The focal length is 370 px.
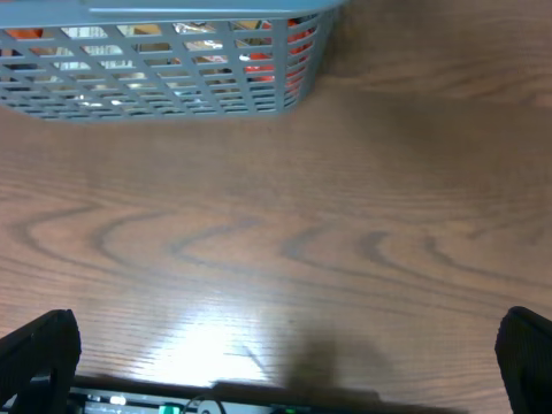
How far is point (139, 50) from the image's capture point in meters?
0.28

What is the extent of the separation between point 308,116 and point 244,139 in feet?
0.28

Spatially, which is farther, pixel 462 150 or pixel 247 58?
pixel 462 150

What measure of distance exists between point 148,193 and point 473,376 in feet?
1.46

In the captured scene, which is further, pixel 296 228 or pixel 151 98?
pixel 296 228

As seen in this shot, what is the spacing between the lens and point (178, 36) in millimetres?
253

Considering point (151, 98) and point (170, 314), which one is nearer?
point (151, 98)

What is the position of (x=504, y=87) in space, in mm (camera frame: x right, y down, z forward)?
(294, -153, 463)

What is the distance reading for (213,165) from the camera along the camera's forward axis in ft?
1.55

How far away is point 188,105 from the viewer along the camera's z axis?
16.31 inches

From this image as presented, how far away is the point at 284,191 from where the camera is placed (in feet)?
1.52

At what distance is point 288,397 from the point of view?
0.43m

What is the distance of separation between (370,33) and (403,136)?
0.474 feet

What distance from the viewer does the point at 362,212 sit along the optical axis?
454mm

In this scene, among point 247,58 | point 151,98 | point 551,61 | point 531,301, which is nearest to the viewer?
point 247,58

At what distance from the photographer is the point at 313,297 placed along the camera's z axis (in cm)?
44.5

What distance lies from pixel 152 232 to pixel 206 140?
0.436 ft

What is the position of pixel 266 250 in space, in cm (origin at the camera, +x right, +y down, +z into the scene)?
(-1.1, 5.2, 45.6)

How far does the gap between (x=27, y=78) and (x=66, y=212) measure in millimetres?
200

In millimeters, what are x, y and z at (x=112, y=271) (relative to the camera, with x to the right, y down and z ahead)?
(-199, 79, 464)

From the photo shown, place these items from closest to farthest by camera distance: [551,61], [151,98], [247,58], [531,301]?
[247,58] → [151,98] → [531,301] → [551,61]

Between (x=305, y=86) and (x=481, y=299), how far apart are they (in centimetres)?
32.4

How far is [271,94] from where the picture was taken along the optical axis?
0.39 metres
